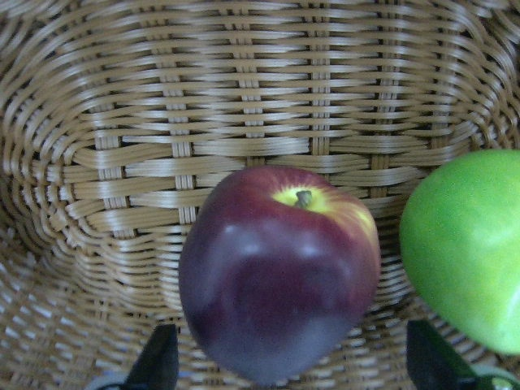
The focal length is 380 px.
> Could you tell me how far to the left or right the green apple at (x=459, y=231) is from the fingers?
About 63 mm right, I think.
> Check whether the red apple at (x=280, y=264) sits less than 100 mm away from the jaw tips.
Yep.
